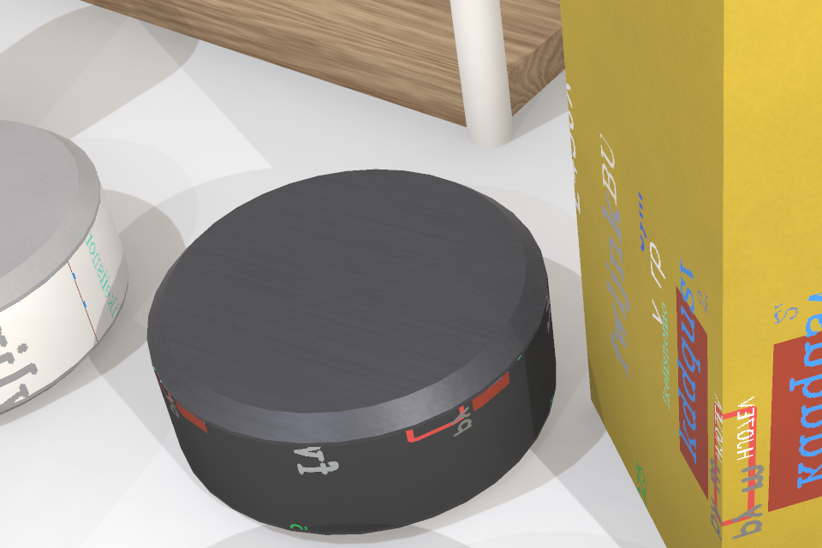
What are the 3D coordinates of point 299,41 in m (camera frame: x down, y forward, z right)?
(-0.068, 0.428, -0.033)

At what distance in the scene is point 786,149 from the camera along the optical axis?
0.20 metres

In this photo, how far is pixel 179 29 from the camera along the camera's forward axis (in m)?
0.46

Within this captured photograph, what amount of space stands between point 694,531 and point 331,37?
21.2 centimetres

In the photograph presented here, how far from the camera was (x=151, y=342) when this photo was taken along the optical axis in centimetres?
30.4

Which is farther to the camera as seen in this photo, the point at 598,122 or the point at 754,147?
the point at 598,122

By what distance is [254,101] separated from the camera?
1.406 feet

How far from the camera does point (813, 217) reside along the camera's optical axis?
204mm

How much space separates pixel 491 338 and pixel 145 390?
0.10 metres

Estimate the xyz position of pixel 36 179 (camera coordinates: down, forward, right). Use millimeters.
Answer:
(-23, 350, -89)

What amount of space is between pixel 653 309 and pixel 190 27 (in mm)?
253

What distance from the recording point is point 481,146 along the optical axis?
1.296 feet

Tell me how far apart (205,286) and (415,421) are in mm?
61

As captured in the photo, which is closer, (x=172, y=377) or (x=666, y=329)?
(x=666, y=329)

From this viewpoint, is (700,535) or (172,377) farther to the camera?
(172,377)

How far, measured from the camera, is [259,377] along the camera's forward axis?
287mm

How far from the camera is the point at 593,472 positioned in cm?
30.3
